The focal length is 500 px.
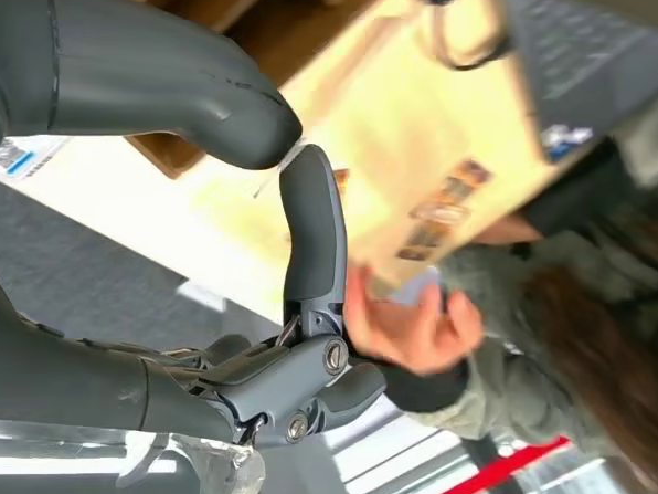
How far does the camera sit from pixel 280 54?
0.795 ft

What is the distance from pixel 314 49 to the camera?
232 millimetres

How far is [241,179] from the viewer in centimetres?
44.8

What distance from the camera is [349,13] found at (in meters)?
0.227

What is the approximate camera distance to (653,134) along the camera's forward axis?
583 mm

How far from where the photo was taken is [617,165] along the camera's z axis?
60.3 cm

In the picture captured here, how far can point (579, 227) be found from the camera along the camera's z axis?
660mm

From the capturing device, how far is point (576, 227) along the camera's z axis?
2.166 ft
